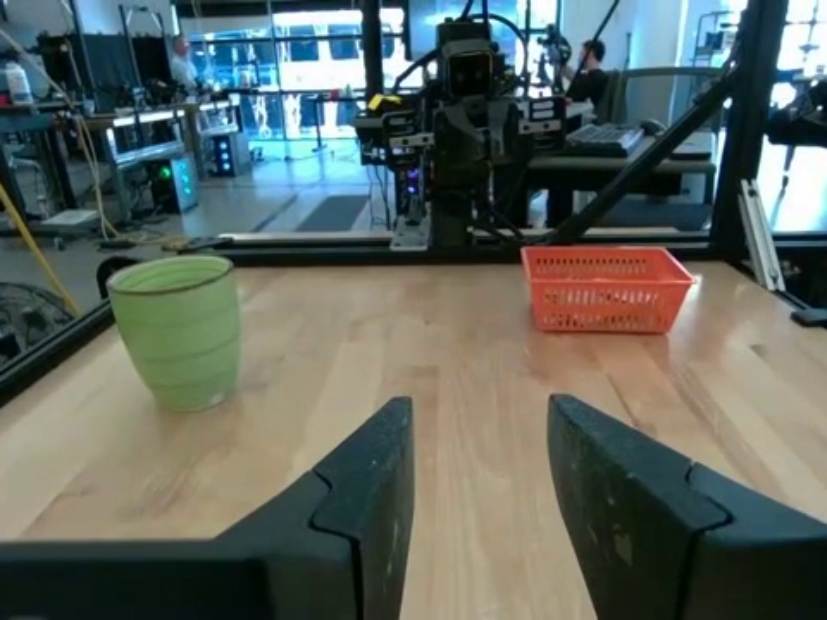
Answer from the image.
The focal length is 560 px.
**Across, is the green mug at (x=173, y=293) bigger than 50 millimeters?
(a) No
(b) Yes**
b

